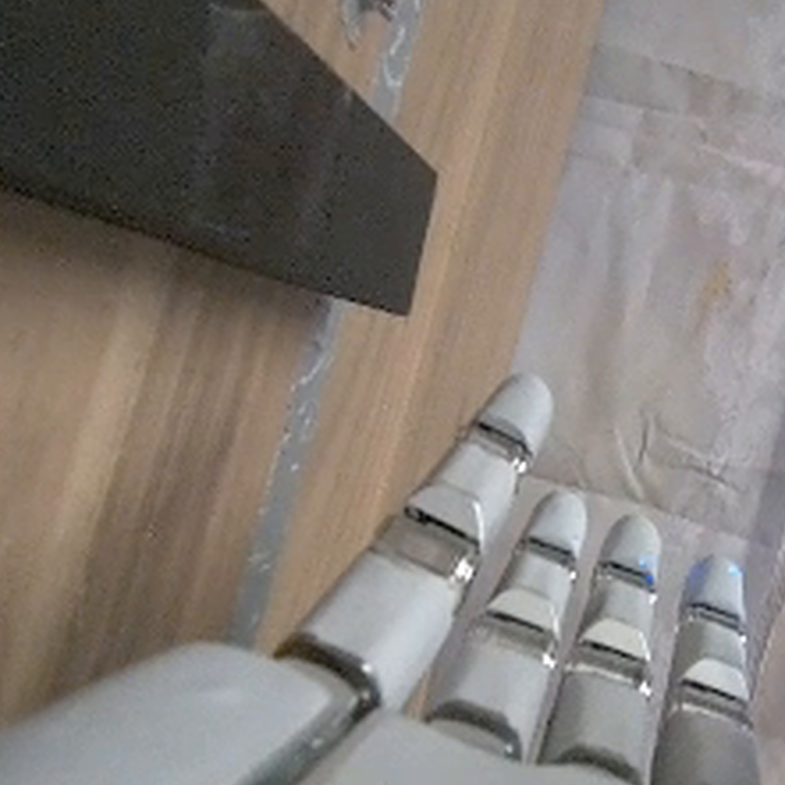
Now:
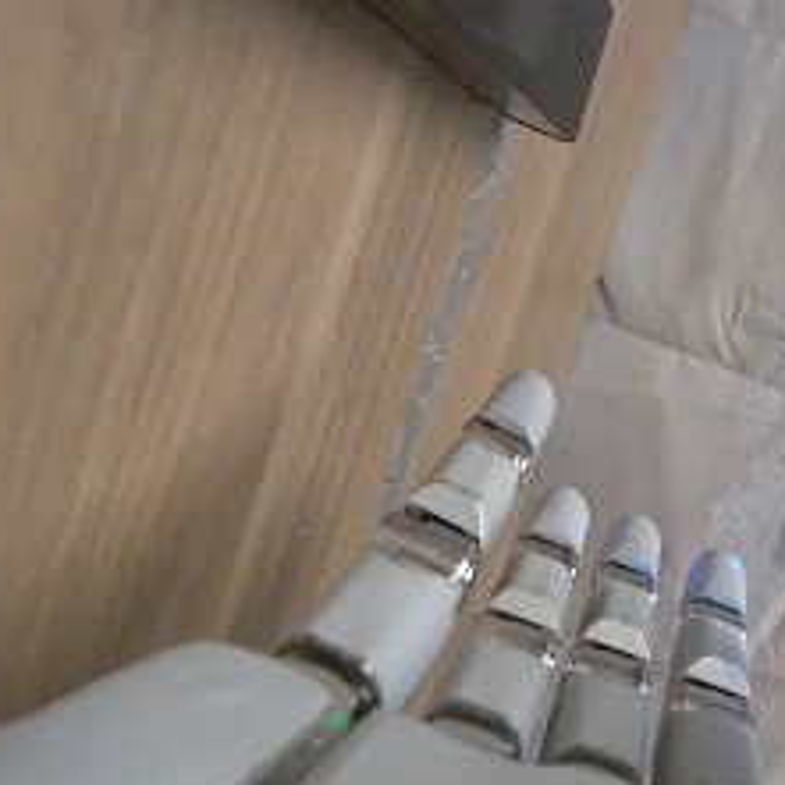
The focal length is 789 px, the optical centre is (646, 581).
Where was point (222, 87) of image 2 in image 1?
out of view
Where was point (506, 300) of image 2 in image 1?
[369, 473]
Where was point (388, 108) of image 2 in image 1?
[138, 307]
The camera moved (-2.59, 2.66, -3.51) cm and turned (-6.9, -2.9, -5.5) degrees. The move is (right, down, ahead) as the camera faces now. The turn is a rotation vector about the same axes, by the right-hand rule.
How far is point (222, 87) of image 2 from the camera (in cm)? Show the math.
Same point in image 1: out of view, so can't triangulate
Estimated depth ≈ 13.6 cm
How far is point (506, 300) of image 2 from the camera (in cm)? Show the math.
Same point in image 1: (369, 473)
Lens distortion: small, but non-square pixels can throw off triangulation
Estimated depth ≈ 33.9 cm
